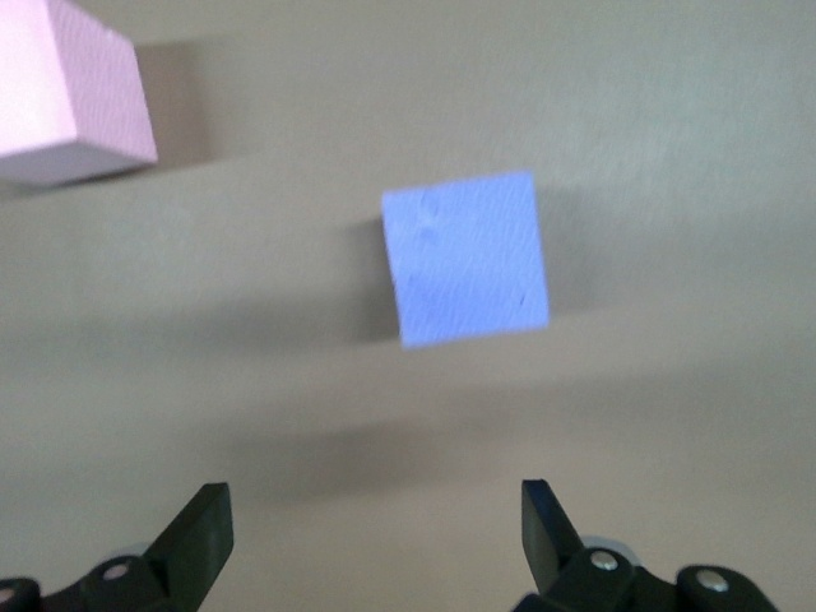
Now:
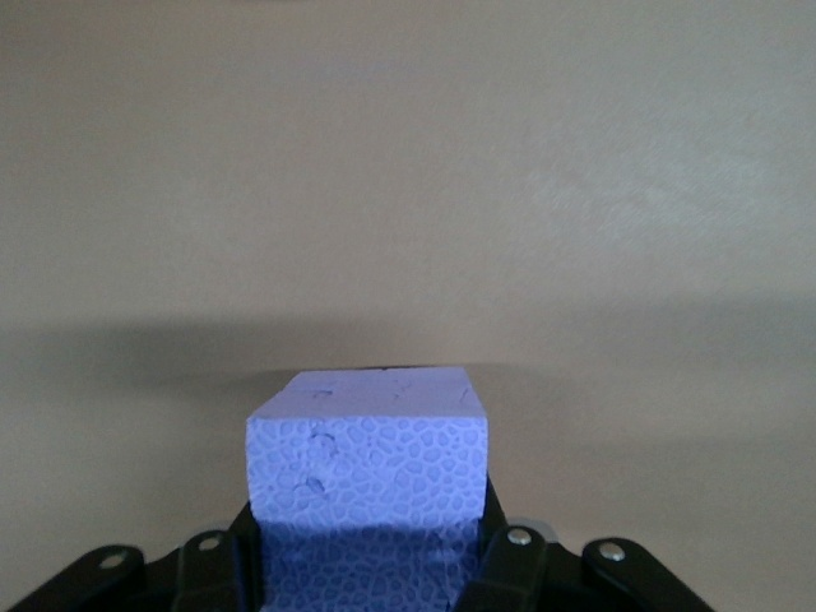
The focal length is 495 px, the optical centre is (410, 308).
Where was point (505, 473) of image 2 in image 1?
[249, 535]
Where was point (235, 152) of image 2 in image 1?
[9, 317]
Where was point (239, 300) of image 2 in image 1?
[33, 425]
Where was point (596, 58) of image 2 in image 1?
[261, 217]
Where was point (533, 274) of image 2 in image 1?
[242, 387]
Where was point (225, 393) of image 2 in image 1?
[35, 494]
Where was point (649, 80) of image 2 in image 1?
[305, 230]
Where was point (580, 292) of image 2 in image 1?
[280, 397]
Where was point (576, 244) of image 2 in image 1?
[271, 361]
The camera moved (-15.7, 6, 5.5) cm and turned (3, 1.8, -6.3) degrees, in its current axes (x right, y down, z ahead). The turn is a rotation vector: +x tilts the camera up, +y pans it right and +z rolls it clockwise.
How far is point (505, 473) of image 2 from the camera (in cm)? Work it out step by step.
In image 1: (249, 535)
Lens distortion: small
Corrected for the turn = (249, 535) rotated by (-3, -1.8, 6.3) degrees = (201, 549)
Disparity in x = 201 − 505 = -304 px
Pixels from centre = 201 − 410 = -209 px
Depth = (focal length × move right − pixels from centre × move ahead) ÷ disparity = (495 × (-15.7) − (-209) × 5.5) ÷ (-304) = (-7771.5 − (-1149.5)) ÷ (-304) = -6622 ÷ (-304) = 21.8 cm
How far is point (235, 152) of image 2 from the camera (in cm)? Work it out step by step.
In image 1: (9, 317)
Lens distortion: small
Corrected for the turn = (9, 317) rotated by (-3, -1.8, 6.3) degrees = (-17, 297)
Disparity in x = -17 − 235 = -252 px
Pixels from centre = -17 − 410 = -427 px
Depth = (focal length × move right − pixels from centre × move ahead) ÷ disparity = (495 × (-15.7) − (-427) × 5.5) ÷ (-252) = (-7771.5 − (-2348.5)) ÷ (-252) = -5423 ÷ (-252) = 21.5 cm
